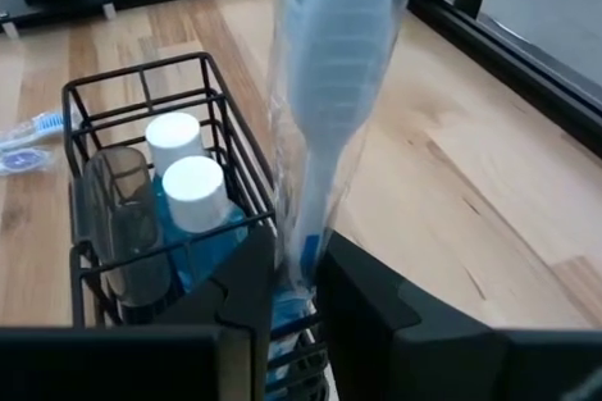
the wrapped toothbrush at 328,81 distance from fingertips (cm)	5
